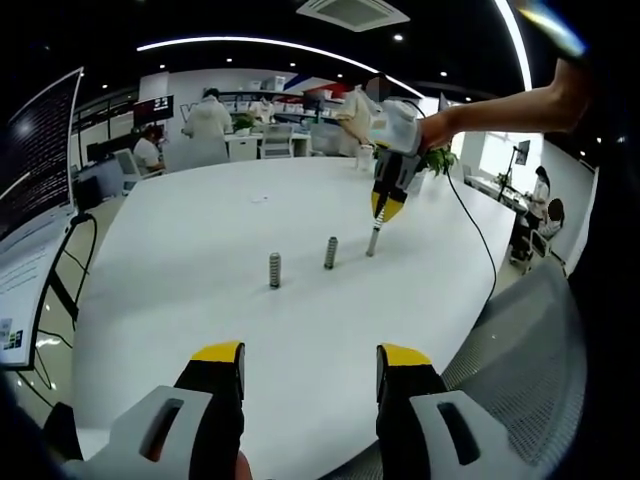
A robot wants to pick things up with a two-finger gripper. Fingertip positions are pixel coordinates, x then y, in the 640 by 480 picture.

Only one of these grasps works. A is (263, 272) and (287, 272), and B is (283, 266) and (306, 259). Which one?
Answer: A

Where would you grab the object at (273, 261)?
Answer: [[263, 263], [288, 281]]

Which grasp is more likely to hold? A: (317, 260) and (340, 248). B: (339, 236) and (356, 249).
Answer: A

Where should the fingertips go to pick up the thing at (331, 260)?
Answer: [[312, 253], [348, 255]]

